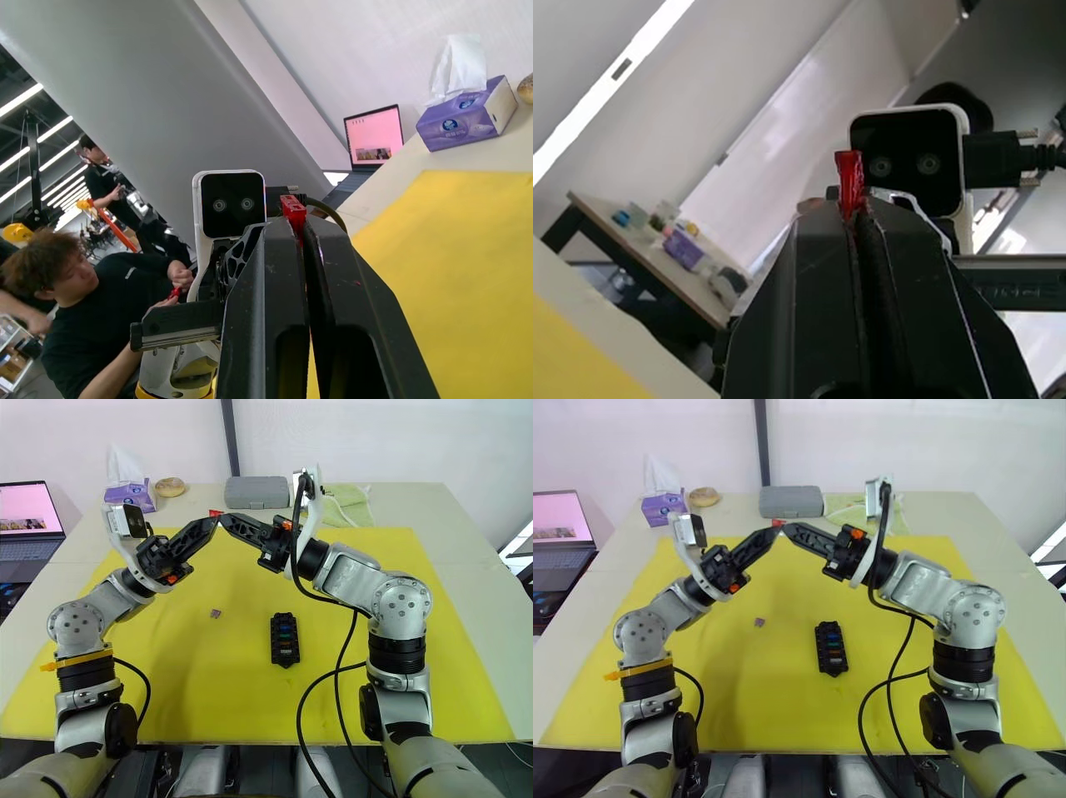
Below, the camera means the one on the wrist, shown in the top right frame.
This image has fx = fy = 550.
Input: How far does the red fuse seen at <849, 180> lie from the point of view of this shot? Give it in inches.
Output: 3.8 in
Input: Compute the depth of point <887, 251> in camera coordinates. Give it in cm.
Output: 7.4 cm
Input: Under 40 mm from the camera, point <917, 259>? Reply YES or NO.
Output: NO
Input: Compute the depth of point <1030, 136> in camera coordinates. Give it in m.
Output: 0.216 m
